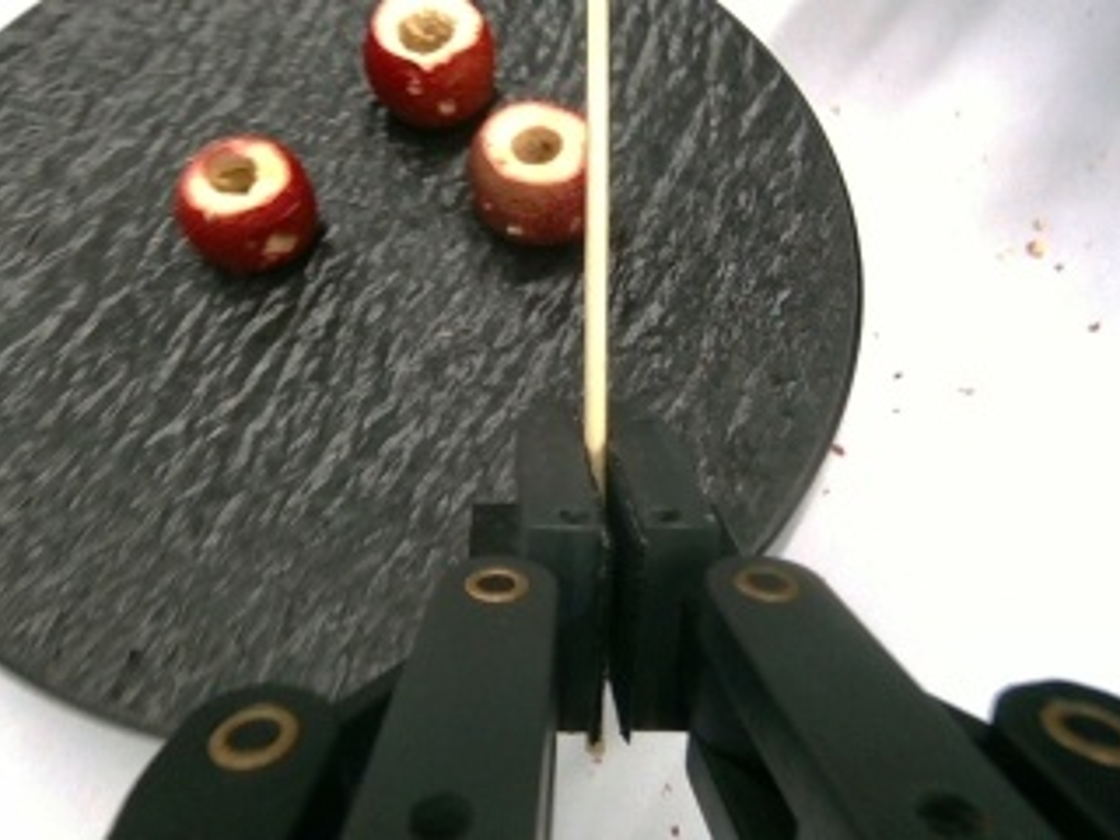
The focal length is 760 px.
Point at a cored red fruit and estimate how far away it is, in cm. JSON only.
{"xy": [526, 155], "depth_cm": 16.4}
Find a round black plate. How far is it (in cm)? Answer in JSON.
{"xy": [176, 456], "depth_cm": 14.7}
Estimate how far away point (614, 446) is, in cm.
9.2
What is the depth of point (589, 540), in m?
0.077
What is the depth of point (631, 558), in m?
0.079
